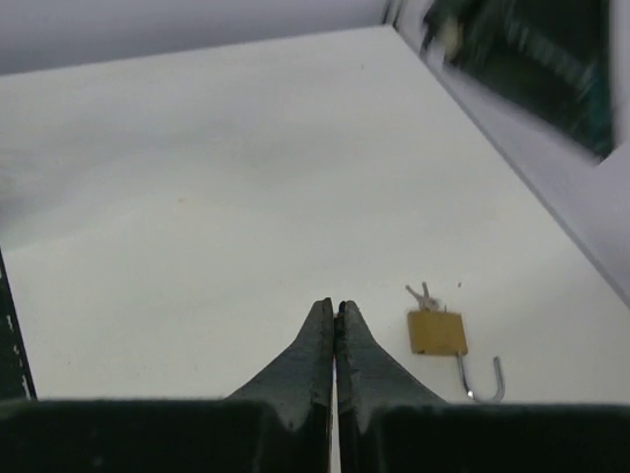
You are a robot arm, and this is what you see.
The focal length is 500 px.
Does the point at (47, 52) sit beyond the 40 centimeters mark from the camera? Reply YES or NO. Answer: YES
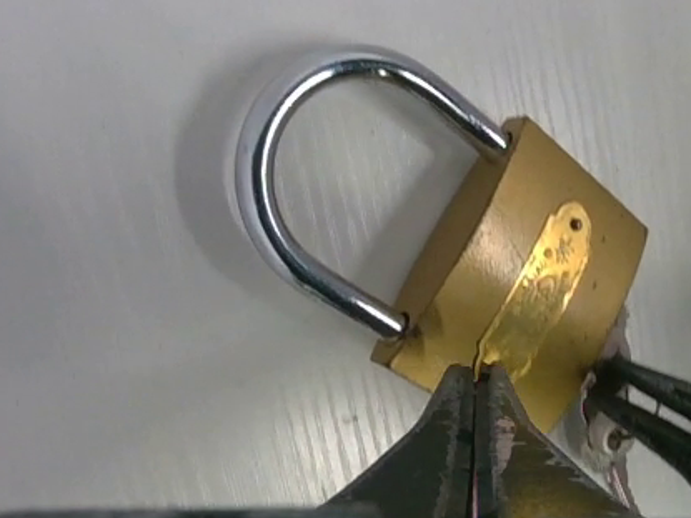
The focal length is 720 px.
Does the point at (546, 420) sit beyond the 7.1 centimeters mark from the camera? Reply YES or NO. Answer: YES
